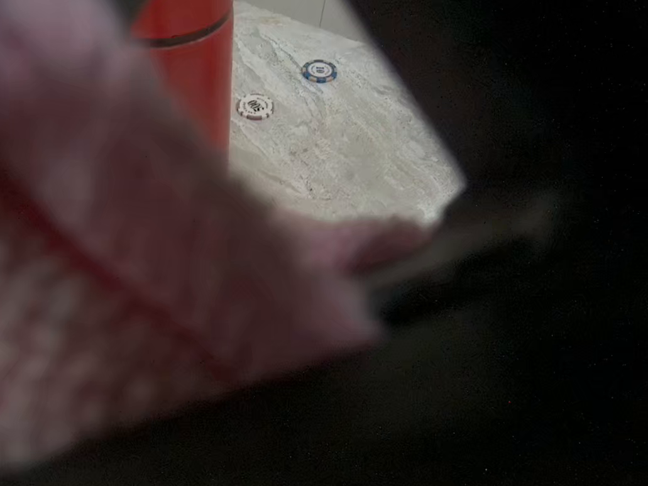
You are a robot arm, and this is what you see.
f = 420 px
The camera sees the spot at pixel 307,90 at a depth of 50.1 cm.
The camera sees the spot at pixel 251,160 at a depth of 41.9 cm.
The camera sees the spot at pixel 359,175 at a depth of 43.1 cm.
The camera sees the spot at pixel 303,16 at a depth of 63.9 cm.
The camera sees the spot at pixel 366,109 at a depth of 49.8 cm.
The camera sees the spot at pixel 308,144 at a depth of 44.6 cm.
